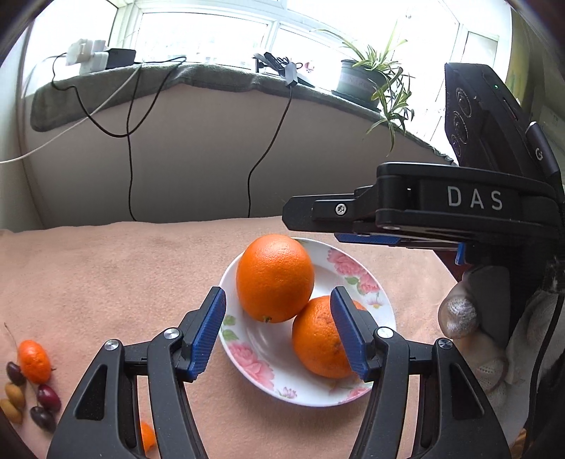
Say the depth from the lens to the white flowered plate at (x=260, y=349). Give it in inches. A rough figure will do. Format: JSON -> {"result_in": 6}
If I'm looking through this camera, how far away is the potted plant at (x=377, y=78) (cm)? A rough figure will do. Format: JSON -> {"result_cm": 35}
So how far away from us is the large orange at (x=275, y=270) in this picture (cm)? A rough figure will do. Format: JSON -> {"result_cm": 15}
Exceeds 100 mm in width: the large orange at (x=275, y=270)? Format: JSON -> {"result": false}
